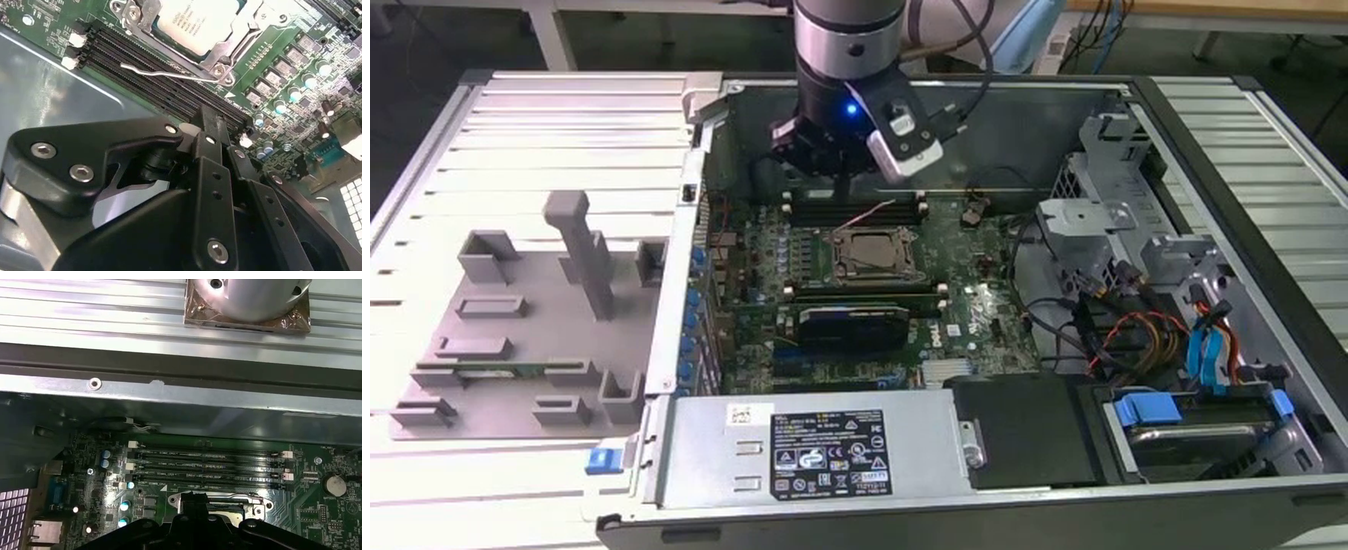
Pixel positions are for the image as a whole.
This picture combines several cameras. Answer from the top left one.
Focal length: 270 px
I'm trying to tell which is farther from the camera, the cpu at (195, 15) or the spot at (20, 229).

Between the cpu at (195, 15) and the spot at (20, 229), the greater distance from the camera belongs to the cpu at (195, 15).

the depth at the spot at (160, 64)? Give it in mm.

The estimated depth of the spot at (160, 64) from the camera is 202mm.

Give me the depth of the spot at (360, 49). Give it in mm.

The distance between the lens and the spot at (360, 49) is 173mm.

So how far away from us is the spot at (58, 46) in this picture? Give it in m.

The estimated depth of the spot at (58, 46) from the camera is 0.208m.

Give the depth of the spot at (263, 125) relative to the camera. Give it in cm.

The z-distance from the camera to the spot at (263, 125) is 22.5cm.

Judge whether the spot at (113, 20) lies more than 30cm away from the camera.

no

